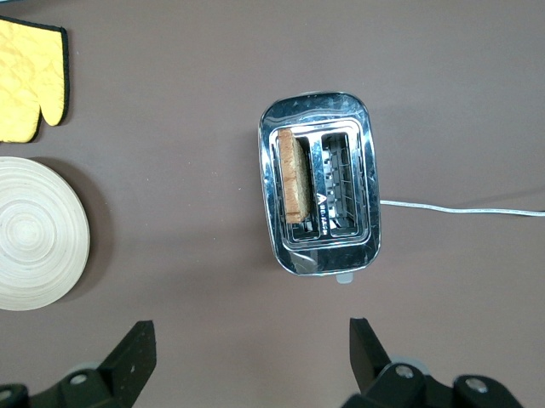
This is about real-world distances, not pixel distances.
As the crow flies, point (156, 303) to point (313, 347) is 32.9 centimeters.
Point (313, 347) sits 65.3 centimeters from the camera.
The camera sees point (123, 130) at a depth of 63.4 centimeters.
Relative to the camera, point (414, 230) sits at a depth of 61.6 centimeters.
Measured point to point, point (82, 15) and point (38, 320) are 62.1 centimeters apart.
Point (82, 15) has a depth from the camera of 61.5 centimeters.
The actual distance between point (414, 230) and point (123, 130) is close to 58.8 centimeters.
